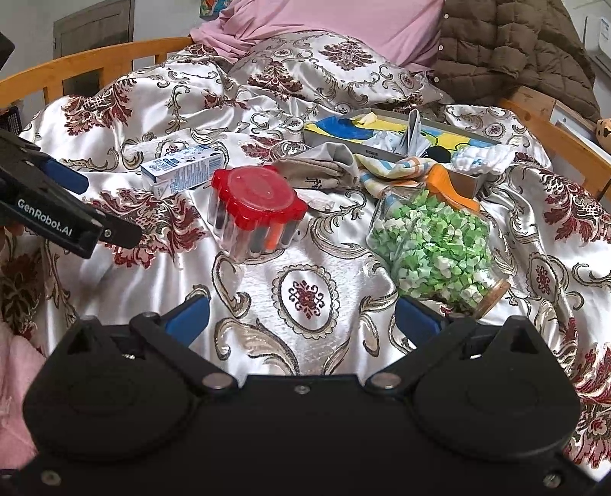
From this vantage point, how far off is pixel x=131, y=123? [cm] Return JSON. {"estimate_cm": 35.6}
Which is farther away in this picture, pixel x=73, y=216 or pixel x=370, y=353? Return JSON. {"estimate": "pixel x=370, y=353"}
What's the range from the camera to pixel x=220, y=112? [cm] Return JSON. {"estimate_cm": 47.7}
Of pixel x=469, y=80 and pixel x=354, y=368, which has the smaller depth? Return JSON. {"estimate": "pixel x=354, y=368"}
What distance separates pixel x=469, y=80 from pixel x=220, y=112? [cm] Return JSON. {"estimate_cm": 80.3}
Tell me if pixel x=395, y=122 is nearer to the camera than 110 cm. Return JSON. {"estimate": true}
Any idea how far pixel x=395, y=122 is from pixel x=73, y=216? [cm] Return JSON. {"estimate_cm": 64.7}
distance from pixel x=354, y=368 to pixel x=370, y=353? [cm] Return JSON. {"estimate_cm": 1.5}
